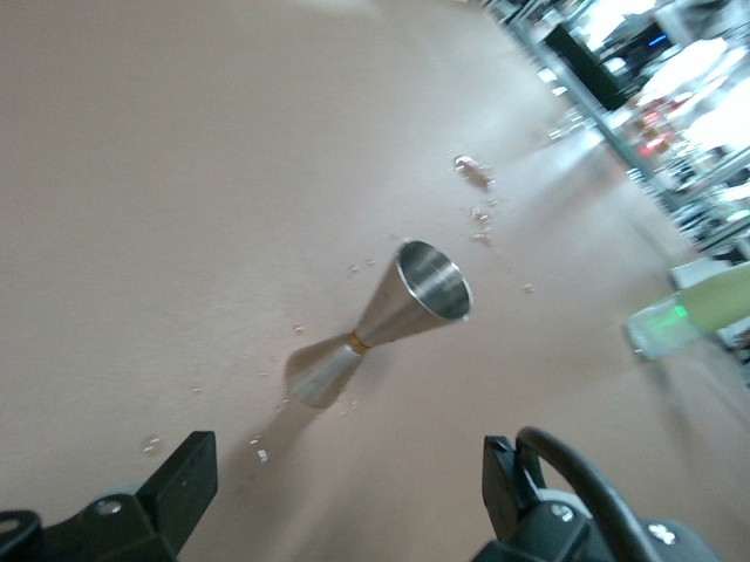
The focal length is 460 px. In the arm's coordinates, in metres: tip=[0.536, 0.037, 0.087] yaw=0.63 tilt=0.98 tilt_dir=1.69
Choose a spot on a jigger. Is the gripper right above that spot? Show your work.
Jigger: pixel (387, 322)
Going straight down, the gripper lands at: (245, 518)
Error right in the picture ≈ 0.022 m
Error up in the picture ≈ 0.073 m
Picture right, in the arm's axes = (cos(yaw), sin(yaw)) = (cos(0.63), sin(0.63)) = (0.808, 0.589)
Picture up, in the arm's axes = (-sin(yaw), cos(yaw)) = (-0.589, 0.808)
Move = error right × picture right + error up × picture up = 0.022 × (0.808, 0.589) + 0.073 × (-0.589, 0.808) = (-0.025, 0.072) m
New position = tip + move = (0.536, 0.037) + (-0.025, 0.072) = (0.511, 0.109) m
Distance to move = √((-0.025)² + 0.072²) = 0.076 m
Lined up (within 0.02 m)? 0.076 ≥ 0.02, so no
